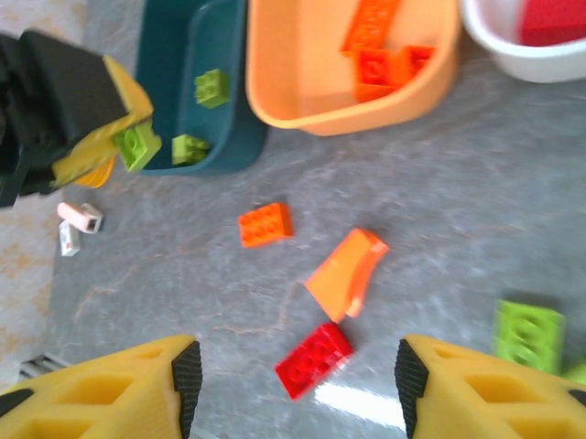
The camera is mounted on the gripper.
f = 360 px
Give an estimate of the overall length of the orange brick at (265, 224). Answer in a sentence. It's 5.2 centimeters long.
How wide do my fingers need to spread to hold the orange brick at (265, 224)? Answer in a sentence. I'd say 3.5 centimeters.
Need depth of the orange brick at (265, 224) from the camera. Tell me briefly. Somewhere near 33.2 centimeters.
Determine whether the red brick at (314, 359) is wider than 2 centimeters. yes
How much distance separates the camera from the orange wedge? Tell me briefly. Roughly 26.8 centimeters.
